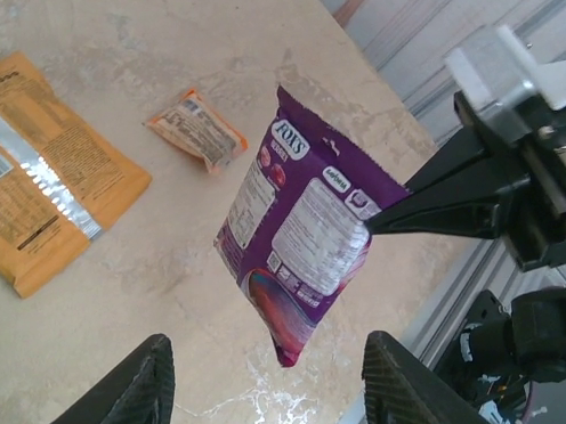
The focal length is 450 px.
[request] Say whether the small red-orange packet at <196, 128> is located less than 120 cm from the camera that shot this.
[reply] Yep
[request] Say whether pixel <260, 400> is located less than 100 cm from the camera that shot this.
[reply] Yep
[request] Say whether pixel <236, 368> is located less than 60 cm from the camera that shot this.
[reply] Yep
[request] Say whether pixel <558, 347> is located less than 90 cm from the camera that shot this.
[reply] Yep
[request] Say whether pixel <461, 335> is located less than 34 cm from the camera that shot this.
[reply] Nope
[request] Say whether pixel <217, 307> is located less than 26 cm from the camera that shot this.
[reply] Nope
